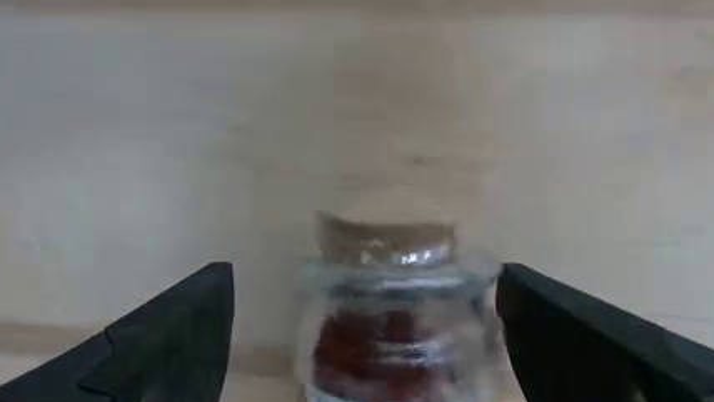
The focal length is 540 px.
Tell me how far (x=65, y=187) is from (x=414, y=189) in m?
0.087

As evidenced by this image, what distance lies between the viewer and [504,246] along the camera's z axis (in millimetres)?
131

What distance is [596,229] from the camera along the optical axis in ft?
0.426

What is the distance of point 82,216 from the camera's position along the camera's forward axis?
133mm

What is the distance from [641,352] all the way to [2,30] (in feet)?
0.482

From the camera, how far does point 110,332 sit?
0.072 meters

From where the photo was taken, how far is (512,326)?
0.329 feet

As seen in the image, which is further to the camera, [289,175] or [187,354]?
[289,175]

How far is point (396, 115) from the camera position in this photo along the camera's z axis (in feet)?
0.414

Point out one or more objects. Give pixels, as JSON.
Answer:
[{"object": "small glass jar", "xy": [391, 341]}]

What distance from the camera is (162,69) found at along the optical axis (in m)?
0.125

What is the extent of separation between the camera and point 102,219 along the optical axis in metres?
0.133

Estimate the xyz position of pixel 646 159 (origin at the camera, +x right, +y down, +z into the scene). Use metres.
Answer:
(0.065, -0.009, 0.126)

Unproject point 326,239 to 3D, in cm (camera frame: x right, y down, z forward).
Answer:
(-0.8, 0.9, 13.1)

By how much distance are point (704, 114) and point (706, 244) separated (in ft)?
0.098

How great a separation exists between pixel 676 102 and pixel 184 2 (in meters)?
0.113

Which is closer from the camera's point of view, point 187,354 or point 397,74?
point 187,354

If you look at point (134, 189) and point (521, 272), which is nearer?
point (521, 272)
